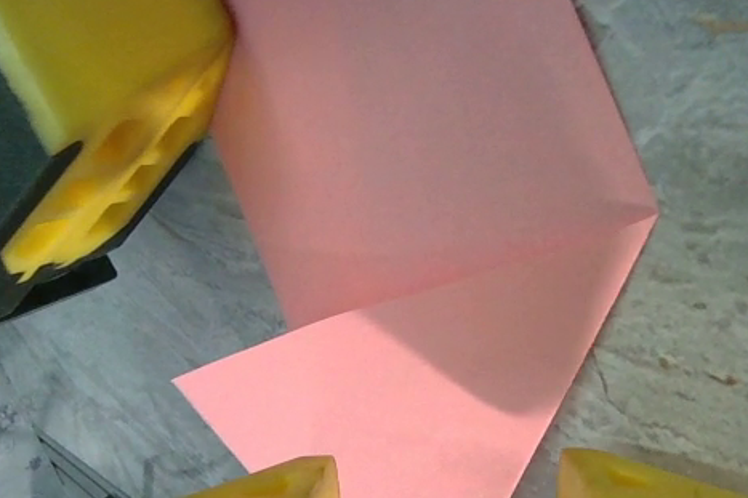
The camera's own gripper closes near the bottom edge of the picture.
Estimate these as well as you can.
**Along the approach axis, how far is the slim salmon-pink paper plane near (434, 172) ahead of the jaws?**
~1.0 inches

